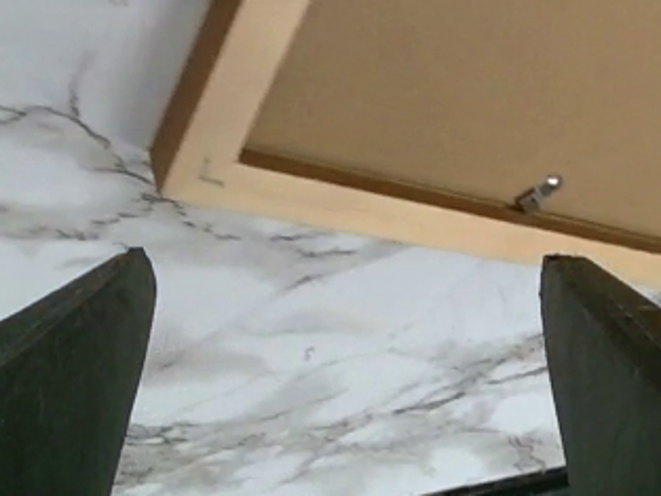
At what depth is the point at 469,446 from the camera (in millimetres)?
374

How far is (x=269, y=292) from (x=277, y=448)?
8.7 centimetres

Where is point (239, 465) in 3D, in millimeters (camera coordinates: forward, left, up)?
(331, 35, -83)

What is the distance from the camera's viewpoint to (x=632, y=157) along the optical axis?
0.268m

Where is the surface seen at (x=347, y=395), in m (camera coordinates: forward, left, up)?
(0.322, -0.007, -0.056)

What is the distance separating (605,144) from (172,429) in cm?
17.9

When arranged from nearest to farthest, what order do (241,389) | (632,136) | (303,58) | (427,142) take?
1. (303,58)
2. (427,142)
3. (632,136)
4. (241,389)

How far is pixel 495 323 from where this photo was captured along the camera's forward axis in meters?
0.320

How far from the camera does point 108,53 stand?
201mm

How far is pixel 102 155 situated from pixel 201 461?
0.146m

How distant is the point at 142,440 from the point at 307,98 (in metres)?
0.150

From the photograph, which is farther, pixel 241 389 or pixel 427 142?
pixel 241 389

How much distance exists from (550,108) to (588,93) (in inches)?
0.51

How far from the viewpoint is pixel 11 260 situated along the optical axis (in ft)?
0.770

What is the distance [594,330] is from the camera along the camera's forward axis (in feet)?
0.378

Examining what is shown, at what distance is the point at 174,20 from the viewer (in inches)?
7.86

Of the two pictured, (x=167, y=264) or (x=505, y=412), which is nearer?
(x=167, y=264)

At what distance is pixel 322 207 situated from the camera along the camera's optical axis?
0.231m

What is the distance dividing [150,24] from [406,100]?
71mm

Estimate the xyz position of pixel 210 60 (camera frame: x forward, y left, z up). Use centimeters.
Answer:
(19.4, 2.8, 4.4)

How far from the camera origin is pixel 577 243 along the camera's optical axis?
0.278 m

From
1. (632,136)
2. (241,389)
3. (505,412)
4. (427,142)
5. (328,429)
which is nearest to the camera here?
(427,142)

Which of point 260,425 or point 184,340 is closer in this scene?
point 184,340
